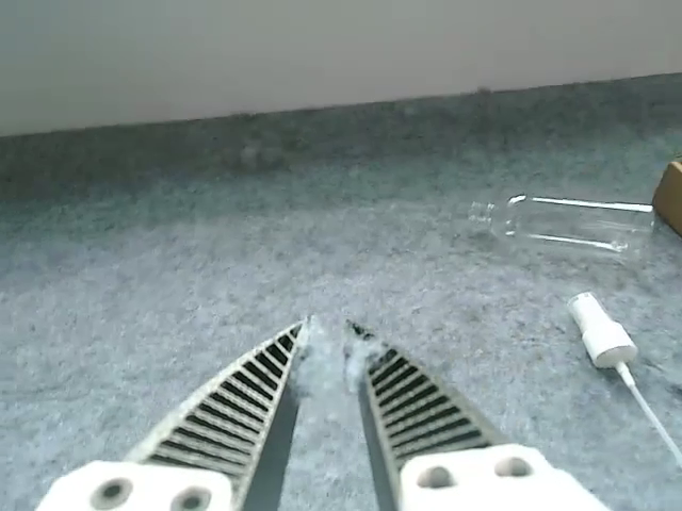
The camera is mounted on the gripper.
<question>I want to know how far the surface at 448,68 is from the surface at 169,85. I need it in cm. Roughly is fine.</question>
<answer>Best guess: 27 centimetres.</answer>
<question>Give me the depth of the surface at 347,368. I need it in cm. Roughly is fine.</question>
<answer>Close to 12 centimetres.</answer>
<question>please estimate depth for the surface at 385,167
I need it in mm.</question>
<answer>It's about 468 millimetres away.</answer>
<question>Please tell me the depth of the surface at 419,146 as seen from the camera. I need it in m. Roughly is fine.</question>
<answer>It's 0.50 metres away.</answer>
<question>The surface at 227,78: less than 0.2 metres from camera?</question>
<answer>no</answer>
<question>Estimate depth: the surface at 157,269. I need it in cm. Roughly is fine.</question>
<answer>The camera is 37 centimetres from the surface at 157,269.</answer>
